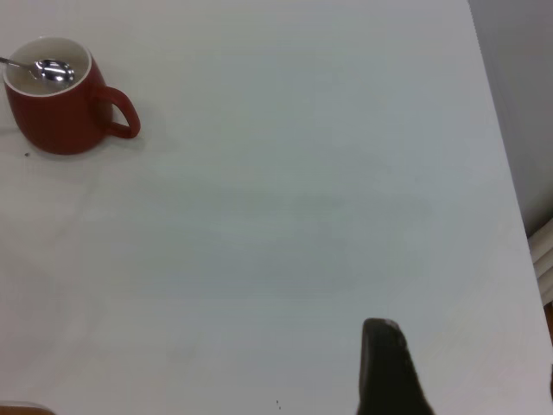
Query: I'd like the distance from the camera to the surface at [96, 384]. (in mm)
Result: Looks like 437 mm.
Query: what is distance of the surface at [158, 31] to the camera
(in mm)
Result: Around 646 mm.
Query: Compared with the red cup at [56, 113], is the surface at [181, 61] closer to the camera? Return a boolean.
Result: False
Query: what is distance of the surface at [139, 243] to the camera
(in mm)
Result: Approximately 504 mm.
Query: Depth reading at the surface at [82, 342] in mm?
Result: 453 mm.
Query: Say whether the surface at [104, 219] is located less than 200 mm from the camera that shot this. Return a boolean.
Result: False
